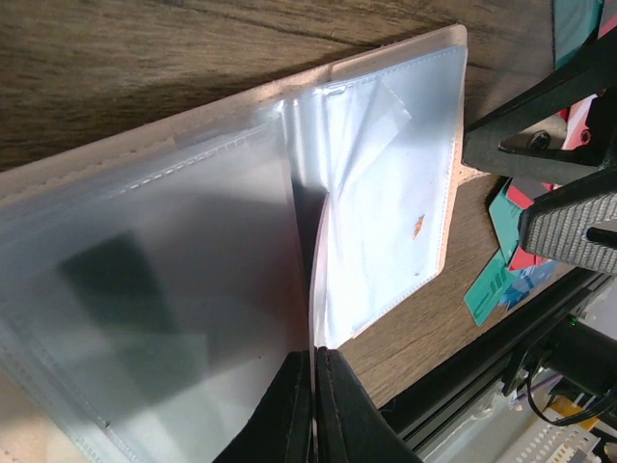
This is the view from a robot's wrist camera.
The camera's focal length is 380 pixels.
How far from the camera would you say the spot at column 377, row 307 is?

0.152 metres

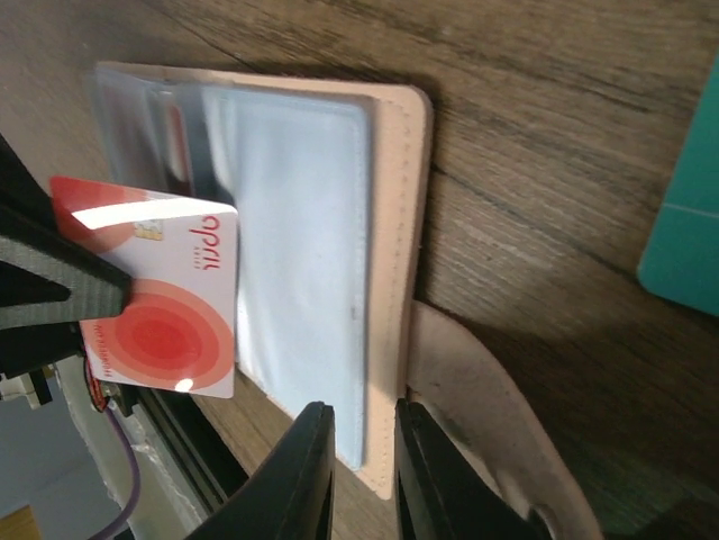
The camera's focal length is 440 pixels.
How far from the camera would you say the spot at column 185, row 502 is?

0.301 metres

